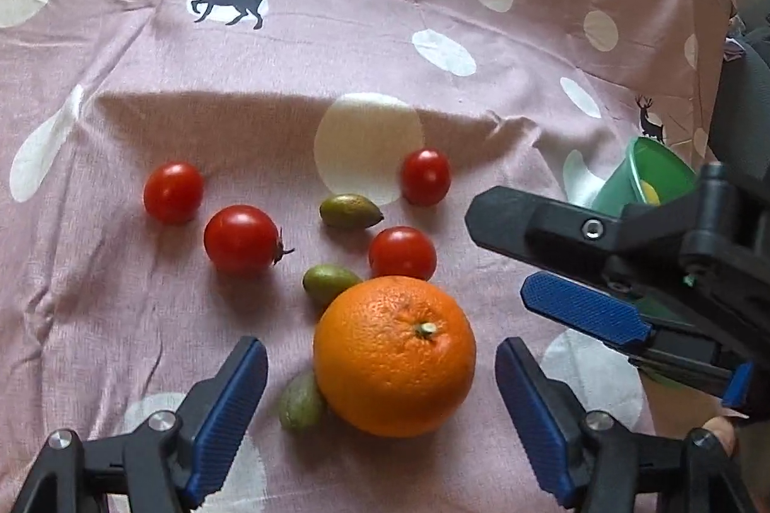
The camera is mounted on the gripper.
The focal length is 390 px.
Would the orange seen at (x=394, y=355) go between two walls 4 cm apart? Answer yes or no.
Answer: no
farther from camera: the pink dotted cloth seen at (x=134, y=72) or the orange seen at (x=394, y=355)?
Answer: the pink dotted cloth
